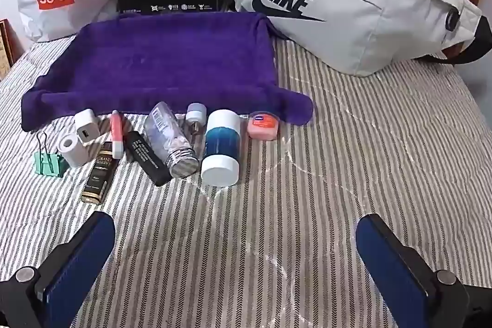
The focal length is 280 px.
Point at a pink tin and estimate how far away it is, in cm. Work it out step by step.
Position in the image: (262, 125)
Edges: (248, 123), (279, 129)
Size in pixels = sqrt((279 - 248)^2 + (129 - 123)^2) = 32 px
Physical size: about 3.5 cm
Depth = focal length * physical size / size in pixels = 280 * 3.5 / 32 = 30.6 cm
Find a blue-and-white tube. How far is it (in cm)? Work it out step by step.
Position in the image: (221, 147)
Edges: (219, 187), (223, 110)
Size in pixels = sqrt((223 - 219)^2 + (187 - 110)^2) = 77 px
Physical size: about 8.1 cm
Depth = focal length * physical size / size in pixels = 280 * 8.1 / 77 = 29.5 cm
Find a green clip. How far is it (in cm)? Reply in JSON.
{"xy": [50, 162], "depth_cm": 28.1}
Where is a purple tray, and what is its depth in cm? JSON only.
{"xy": [156, 60], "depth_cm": 41.6}
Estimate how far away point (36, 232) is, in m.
0.23
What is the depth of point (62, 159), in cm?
28.9
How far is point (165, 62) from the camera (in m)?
0.41
